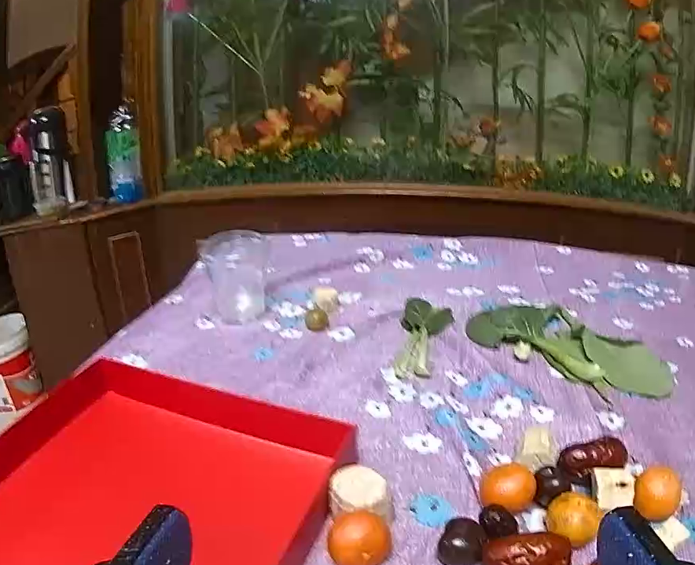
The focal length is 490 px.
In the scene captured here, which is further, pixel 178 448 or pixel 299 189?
pixel 299 189

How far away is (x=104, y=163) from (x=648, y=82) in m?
1.77

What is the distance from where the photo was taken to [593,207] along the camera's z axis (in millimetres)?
1284

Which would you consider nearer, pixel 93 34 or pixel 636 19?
pixel 636 19

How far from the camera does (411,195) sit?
1.37m

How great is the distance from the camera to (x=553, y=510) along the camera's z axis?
0.756ft

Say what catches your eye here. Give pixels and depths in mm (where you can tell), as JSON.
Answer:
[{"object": "empty red tray", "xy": [122, 467], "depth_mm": 291}, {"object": "clear plastic cup", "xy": [235, 286]}, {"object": "pale chunk", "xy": [358, 490], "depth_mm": 245}]

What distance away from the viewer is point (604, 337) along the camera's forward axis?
454 millimetres

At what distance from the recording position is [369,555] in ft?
0.70

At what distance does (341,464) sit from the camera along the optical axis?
27.6 centimetres

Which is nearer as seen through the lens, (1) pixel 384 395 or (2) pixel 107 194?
(1) pixel 384 395

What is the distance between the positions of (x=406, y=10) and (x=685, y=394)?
1.27 m

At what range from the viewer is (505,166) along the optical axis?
54.20 inches

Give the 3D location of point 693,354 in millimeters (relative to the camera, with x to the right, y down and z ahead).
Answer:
(378, 64, 429)

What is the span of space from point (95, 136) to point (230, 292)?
1.28 metres

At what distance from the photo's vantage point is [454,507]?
26.3cm

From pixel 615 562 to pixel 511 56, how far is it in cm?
147.6

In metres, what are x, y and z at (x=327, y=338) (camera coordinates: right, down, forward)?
(-0.020, 0.054, 0.468)
